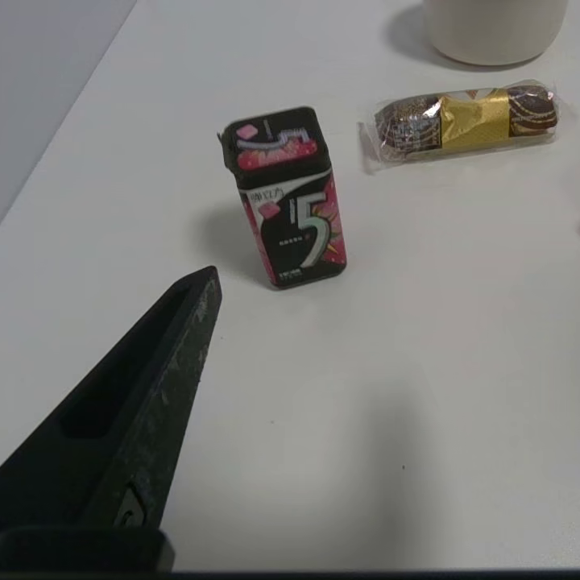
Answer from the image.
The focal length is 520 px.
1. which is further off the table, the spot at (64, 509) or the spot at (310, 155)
the spot at (64, 509)
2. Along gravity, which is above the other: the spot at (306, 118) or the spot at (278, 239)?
the spot at (306, 118)
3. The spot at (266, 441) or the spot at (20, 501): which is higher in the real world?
the spot at (20, 501)
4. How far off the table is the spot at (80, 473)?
roughly 149 mm
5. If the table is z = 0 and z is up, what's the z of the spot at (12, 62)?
roughly 54 mm
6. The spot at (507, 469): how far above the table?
roughly 0 mm
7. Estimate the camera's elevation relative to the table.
roughly 214 mm
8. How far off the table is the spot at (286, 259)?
roughly 27 mm
